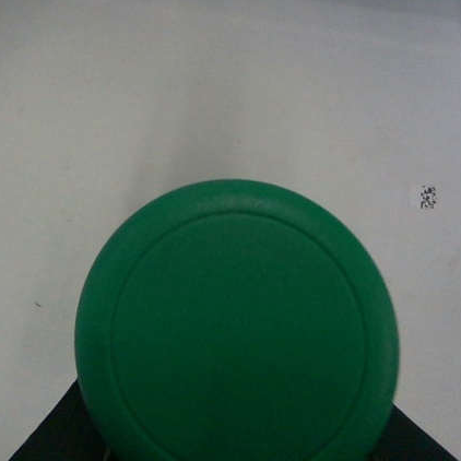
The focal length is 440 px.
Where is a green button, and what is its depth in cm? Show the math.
Position in the image: (238, 319)
Endpoints: (77, 320), (396, 320)
Size in pixels = 396 - 77 = 319 px
Actual size: about 4.8 cm
Depth = focal length * actual size / size in pixels = 440 * 4.8 / 319 = 6.6 cm
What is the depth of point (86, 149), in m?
0.302
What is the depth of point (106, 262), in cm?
6.6
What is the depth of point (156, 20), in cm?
37.4
